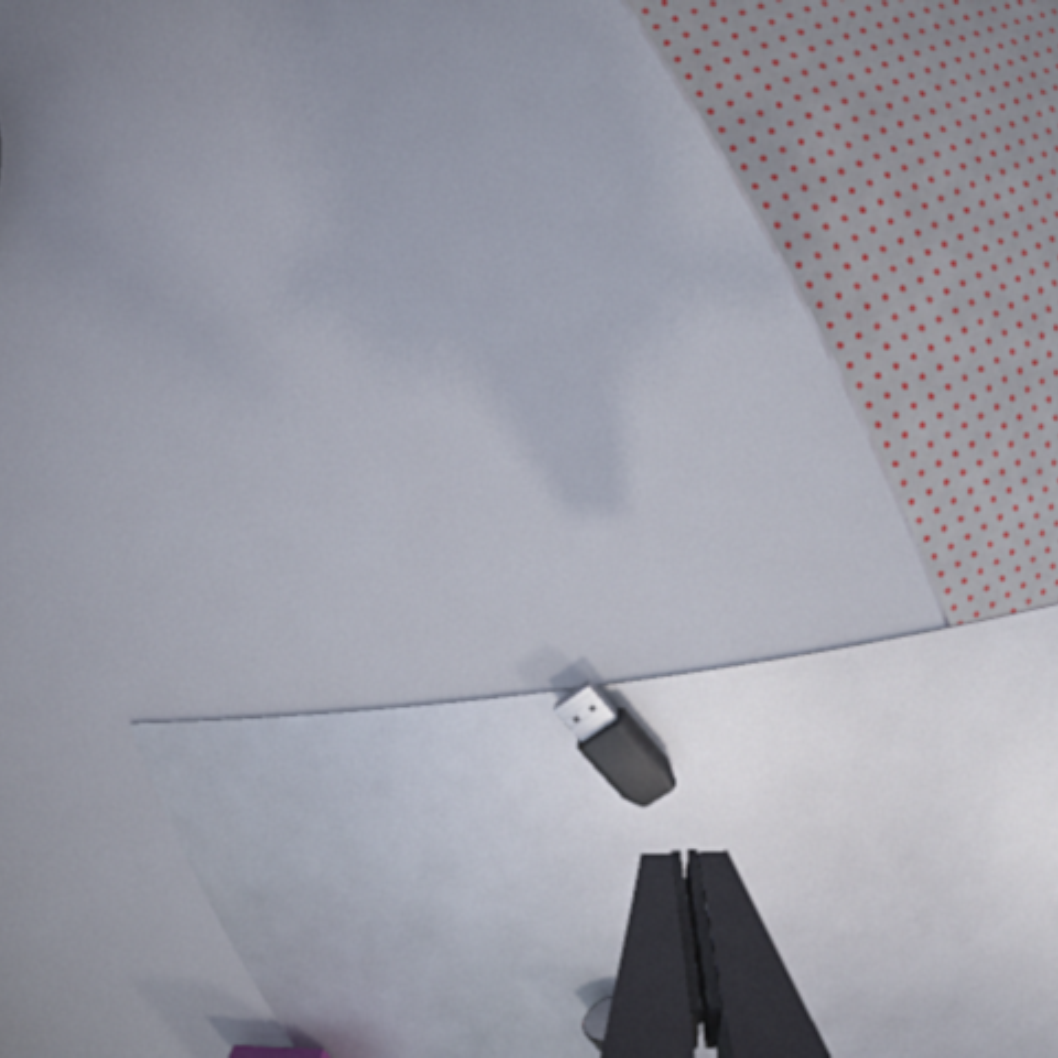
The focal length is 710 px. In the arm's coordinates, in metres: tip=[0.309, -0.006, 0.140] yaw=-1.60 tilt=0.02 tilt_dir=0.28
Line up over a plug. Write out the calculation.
Plug: pixel (616, 746)
Where the gripper would land: (659, 678)
Error right in the image ≈ -0.012 m
Error up in the image ≈ -0.014 m
Image right, in the arm's axes = (cos(yaw), sin(yaw)) = (cos(-1.60), sin(-1.60)) = (-0.029, -1.000)
Image up, in the arm's axes = (-sin(yaw), cos(yaw)) = (1.000, -0.029)
Move = error right × image right + error up × image up = -0.012 × (-0.029, -1.000) + (-0.014) × (1.000, -0.029) = (-0.014, 0.012) m
Target = tip + move = (0.309, -0.006) + (-0.014, 0.012) = (0.295, 0.006) m
Distance to move = √((-0.014)² + 0.012²) = 0.018 m
Already lined up (within 0.02 m)? 0.018 < 0.02, so yes
